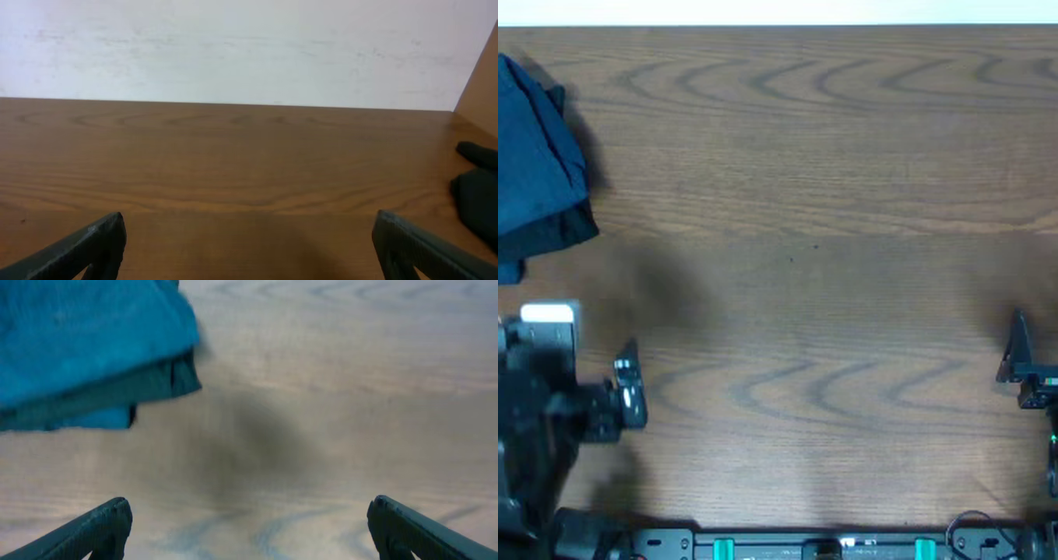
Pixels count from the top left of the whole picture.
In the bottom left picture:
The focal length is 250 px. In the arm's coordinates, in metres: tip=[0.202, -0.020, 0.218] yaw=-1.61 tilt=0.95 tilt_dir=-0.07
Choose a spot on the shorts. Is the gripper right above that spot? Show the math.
Shorts: at (86, 334)
Where the gripper would land: (240, 542)
Offset right in the picture ≈ -0.200 m
Offset up in the picture ≈ 0.225 m
Picture right, in the arm's axes = (cos(yaw), sin(yaw)) = (cos(-1.61), sin(-1.61)) = (-0.039, -0.999)
Picture up, in the arm's axes = (-sin(yaw), cos(yaw)) = (0.999, -0.039)
Move = offset right × picture right + offset up × picture up = -0.200 × (-0.039, -0.999) + 0.225 × (0.999, -0.039) = (0.233, 0.191) m
New position = tip + move = (0.202, -0.020) + (0.233, 0.191) = (0.435, 0.171) m
Distance to move = √(0.233² + 0.191²) = 0.301 m
Lined up (within 0.02 m)? 0.301 ≥ 0.02, so no
